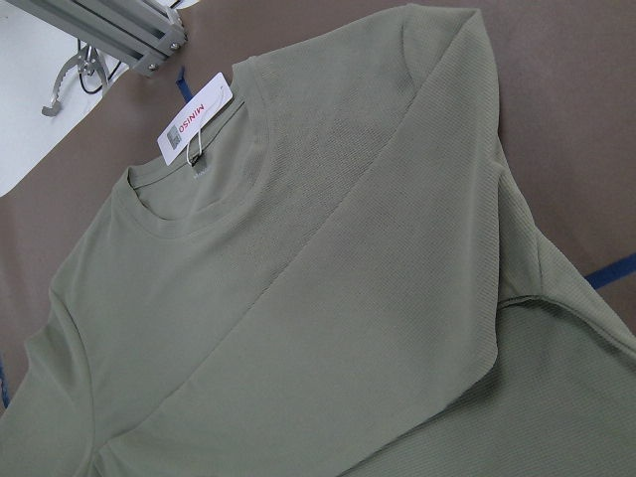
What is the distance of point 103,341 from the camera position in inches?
19.02

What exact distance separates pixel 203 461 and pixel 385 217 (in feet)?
0.862

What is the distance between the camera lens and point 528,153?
310 mm

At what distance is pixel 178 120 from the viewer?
1.524 ft

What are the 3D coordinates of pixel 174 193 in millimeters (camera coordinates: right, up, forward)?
(-144, 44, 458)

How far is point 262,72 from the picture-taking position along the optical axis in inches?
16.58

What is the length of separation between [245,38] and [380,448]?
1.228ft

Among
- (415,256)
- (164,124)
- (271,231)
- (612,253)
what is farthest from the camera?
(164,124)

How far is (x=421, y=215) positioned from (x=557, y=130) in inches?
4.10

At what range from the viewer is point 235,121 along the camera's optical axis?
43.1 cm

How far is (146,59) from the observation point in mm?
461

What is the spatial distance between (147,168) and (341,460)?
1.106 feet

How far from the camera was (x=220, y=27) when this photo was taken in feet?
1.479

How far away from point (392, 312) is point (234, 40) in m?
0.298

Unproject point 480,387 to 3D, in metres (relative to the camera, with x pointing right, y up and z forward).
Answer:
(0.107, -0.100, 0.305)

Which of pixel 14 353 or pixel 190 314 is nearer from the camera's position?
pixel 190 314

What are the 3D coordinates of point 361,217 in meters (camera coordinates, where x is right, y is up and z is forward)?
(0.033, 0.016, 0.360)

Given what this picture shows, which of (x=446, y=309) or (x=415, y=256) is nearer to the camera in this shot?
(x=446, y=309)

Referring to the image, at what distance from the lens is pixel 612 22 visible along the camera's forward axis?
11.58 inches

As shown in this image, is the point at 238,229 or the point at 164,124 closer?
the point at 238,229

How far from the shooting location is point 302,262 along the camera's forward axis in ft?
1.248

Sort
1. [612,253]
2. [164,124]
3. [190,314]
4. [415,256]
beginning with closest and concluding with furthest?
[612,253] → [415,256] → [190,314] → [164,124]

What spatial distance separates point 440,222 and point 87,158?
411 mm
